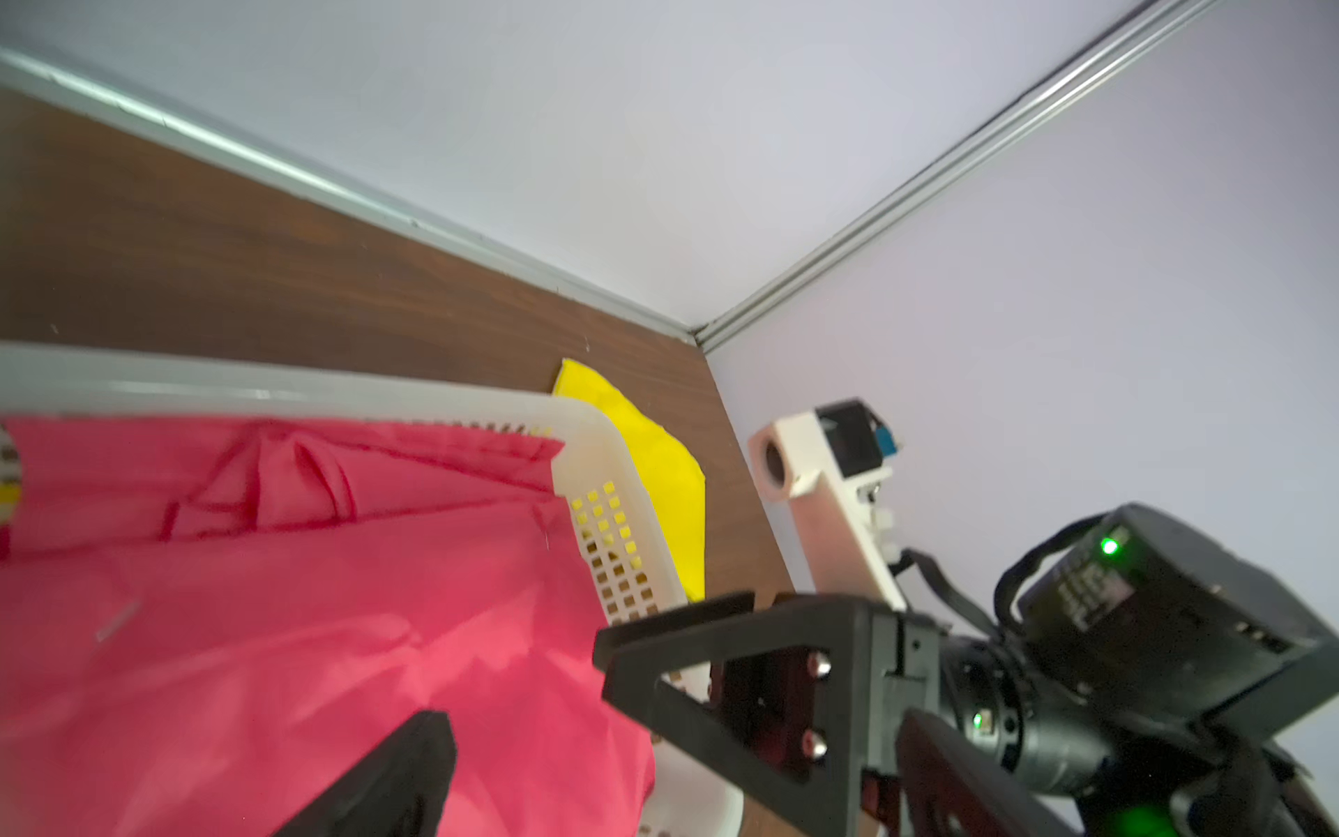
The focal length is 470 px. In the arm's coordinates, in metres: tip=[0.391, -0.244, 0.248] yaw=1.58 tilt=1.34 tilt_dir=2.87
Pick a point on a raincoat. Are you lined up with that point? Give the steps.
Raincoat: at (290, 616)
Spot straight below the gripper: (282, 817)
Error right in the picture ~ -0.049 m
Error up in the picture ~ 0.040 m
Picture right, in the arm's axes = (cos(yaw), sin(yaw)) = (cos(1.58), sin(1.58)) = (-0.009, 1.000)
Picture up, in the arm's axes = (-sin(yaw), cos(yaw)) = (-1.000, -0.009)
Move = error right * picture right + error up * picture up = -0.049 * (-0.009, 1.000) + 0.040 * (-1.000, -0.009) = (-0.040, -0.049) m
Target = tip + move = (0.391, -0.244) + (-0.040, -0.049) = (0.351, -0.293) m
Length of the move = sqrt((-0.040)**2 + (-0.049)**2) = 0.063 m
Lined up (within 0.02 m)? 0.063 >= 0.02, so no
